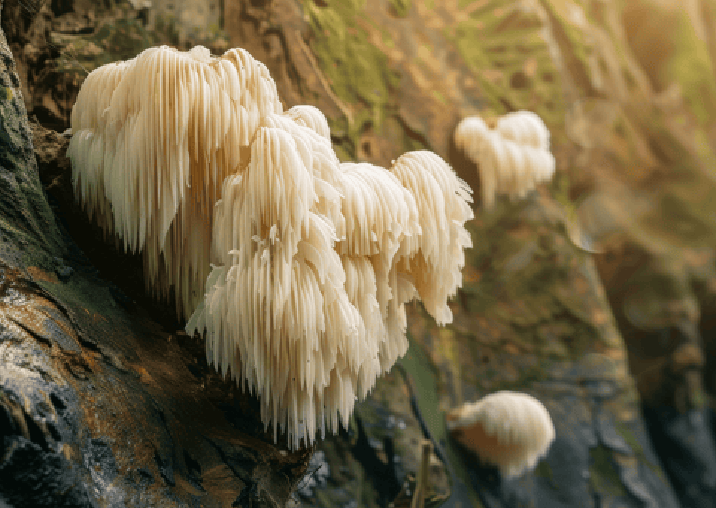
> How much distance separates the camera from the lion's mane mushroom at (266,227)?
Approximately 10.4in
